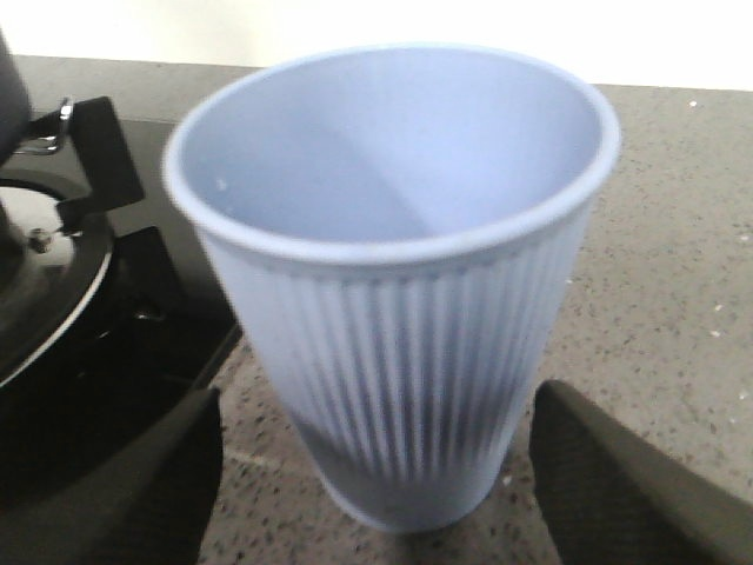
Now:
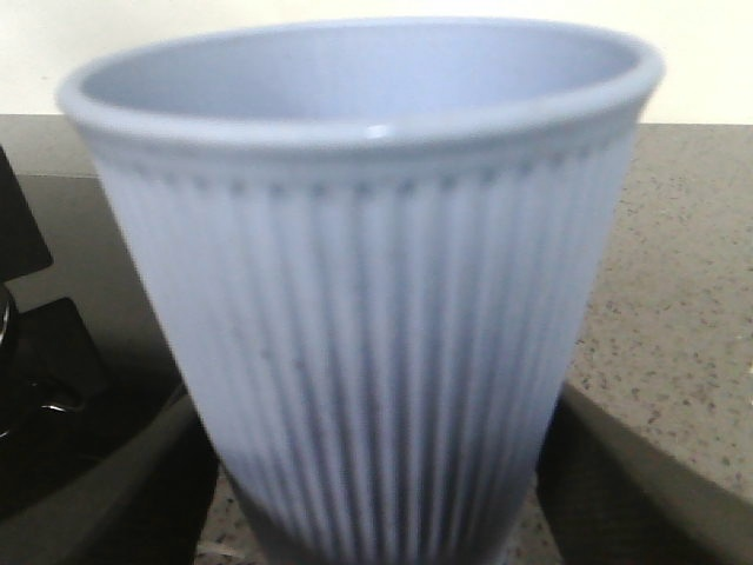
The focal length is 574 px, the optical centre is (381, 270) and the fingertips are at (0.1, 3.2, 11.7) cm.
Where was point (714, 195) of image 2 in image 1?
[717, 158]
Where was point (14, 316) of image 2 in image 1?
[115, 245]
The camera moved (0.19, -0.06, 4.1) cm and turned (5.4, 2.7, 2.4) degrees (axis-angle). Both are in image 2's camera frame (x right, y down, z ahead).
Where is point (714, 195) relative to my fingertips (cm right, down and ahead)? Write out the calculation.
In image 1: (717, 158)
Lens distortion: small
With the camera's turn undone = (717, 158) rotated by (-5.4, -2.7, -2.4) degrees = (673, 203)
Shift in x = 673 − 714 = -41 px
Pixels from centre = 673 − 381 = 292 px
Depth = (focal length × move right − pixels from centre × move ahead) / shift = (574 × 0.19 − 292 × 4.1) / (-41) = (109.06 − 1197.2) / (-41) = -1088.14 / (-41) = 26.5 cm
Right of the camera ≈ 15.2 cm
Down from the camera ≈ -3.4 cm
Offset = (right, down, depth) − fingertips = (15.2, -3.4, 26.5) − (0.1, 3.2, 11.7) = (15.1, -6.6, 14.8) cm
Between the fingers? no
